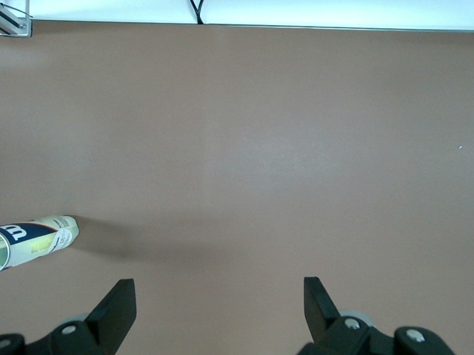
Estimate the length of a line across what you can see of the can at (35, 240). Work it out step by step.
Real size ≈ 7.0 cm
Endpoints: (30, 221), (41, 256)
Apparent size = √((41 − 30)² + (256 − 221)²) = 37 px
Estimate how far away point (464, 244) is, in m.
0.647
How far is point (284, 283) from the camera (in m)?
0.646
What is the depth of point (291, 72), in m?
0.649
